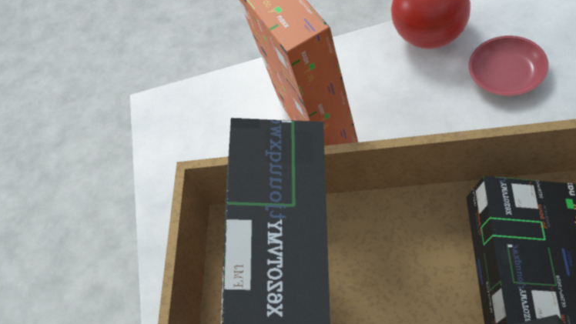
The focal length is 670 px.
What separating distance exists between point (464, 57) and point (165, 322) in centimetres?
40.2

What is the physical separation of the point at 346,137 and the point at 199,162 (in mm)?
142

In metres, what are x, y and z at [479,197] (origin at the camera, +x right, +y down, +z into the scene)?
(0.157, 0.029, 0.555)

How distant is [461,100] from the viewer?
2.214ft

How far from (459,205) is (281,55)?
8.52 inches

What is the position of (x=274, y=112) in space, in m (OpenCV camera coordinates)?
(-0.014, -0.053, 0.718)

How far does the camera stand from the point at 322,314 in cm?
39.9

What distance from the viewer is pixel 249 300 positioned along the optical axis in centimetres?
39.8

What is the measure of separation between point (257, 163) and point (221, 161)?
0.179 meters

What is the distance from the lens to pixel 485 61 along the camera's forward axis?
2.253 feet

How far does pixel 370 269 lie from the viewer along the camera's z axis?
23.70 inches

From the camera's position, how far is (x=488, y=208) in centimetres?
53.6

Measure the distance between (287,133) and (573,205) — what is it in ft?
0.853

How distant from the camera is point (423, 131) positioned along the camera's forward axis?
2.184 ft

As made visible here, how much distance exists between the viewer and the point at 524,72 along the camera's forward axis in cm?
67.0

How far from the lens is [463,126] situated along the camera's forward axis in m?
0.659

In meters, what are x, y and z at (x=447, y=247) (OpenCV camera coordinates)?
(0.141, 0.076, 0.597)
